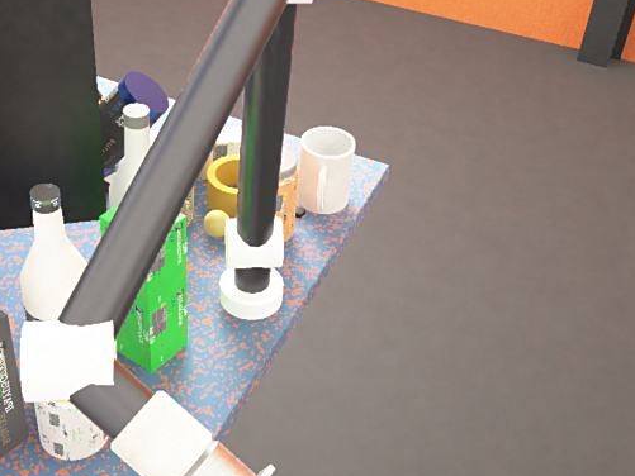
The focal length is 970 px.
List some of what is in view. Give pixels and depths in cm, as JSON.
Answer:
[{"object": "mug", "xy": [323, 172], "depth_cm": 141.3}, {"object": "ball", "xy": [216, 223], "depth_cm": 139.6}]

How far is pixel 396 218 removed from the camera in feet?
8.935

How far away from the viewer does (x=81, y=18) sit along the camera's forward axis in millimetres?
1046

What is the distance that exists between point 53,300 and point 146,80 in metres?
0.323

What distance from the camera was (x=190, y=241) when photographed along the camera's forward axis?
55.59 inches

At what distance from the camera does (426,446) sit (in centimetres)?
212.0

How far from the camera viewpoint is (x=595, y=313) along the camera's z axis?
2.491m

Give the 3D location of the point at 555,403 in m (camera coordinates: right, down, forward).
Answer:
(0.551, 0.382, 2.246)

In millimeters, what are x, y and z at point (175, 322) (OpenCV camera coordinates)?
(-177, 105, 1204)

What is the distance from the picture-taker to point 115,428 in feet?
2.509

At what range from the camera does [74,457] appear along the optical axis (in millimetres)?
1094

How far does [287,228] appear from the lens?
1405 millimetres

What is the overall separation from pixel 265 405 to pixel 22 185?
1.124 metres
